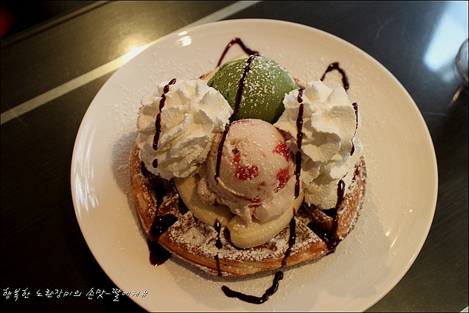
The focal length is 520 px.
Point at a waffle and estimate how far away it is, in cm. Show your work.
Pixel: (215, 238)
Edge pixels: (141, 220), (346, 234)
Span in the image = √((346 - 141)² + (234 - 220)²) = 205 px
Real span ≈ 15.2 cm
Distance from the camera = focal length · real span / span in the image = 520 · 15.2 / 205 = 38.6 cm
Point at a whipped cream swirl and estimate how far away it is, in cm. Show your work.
Pixel: (323, 140)
Edge pixels: (317, 81), (330, 208)
Span in the image = √((330 - 317)² + (208 - 81)²) = 128 px
Real span ≈ 8.7 cm
Distance from the camera = focal length · real span / span in the image = 520 · 8.7 / 128 = 35.3 cm
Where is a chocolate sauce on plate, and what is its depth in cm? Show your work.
Pixel: (255, 298)
Edge pixels: (227, 296), (278, 286)
Span in the image = √((278 - 227)² + (296 - 286)²) = 52 px
Real span ≈ 3.9 cm
Distance from the camera = focal length · real span / span in the image = 520 · 3.9 / 52 = 39.0 cm
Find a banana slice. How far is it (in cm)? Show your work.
Pixel: (259, 229)
Edge pixels: (231, 240), (302, 202)
Span in the image = √((302 - 231)² + (240 - 202)²) = 81 px
Real span ≈ 5.7 cm
Distance from the camera = focal length · real span / span in the image = 520 · 5.7 / 81 = 36.6 cm
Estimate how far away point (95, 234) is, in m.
0.405
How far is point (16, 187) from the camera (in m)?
0.468
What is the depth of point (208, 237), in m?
0.380
